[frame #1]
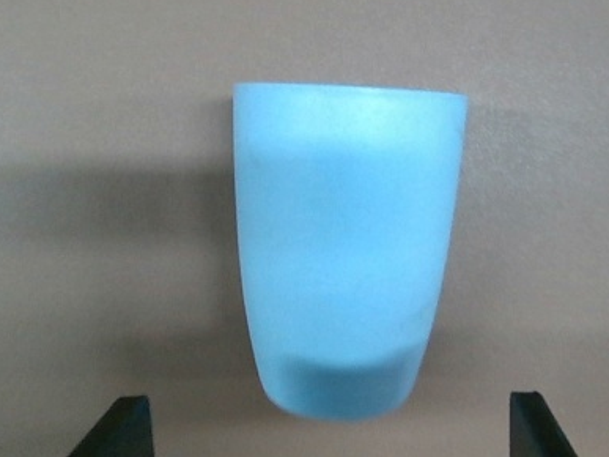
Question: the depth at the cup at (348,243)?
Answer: roughly 18.1 cm

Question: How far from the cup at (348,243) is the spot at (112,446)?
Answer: roughly 8.1 cm

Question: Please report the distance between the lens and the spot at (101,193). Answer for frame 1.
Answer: roughly 24.9 cm

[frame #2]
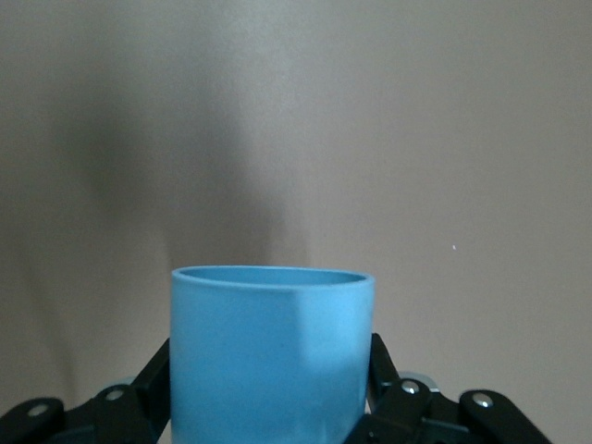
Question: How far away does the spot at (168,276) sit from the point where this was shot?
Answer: roughly 24.5 cm

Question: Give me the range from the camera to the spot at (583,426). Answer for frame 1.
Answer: roughly 24.6 cm

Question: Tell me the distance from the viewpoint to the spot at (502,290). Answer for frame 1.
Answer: roughly 24.3 cm

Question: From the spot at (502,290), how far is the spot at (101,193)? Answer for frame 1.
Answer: roughly 16.5 cm

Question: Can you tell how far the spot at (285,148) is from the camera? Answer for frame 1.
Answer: roughly 17.9 cm

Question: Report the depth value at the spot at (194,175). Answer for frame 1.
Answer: roughly 24.6 cm

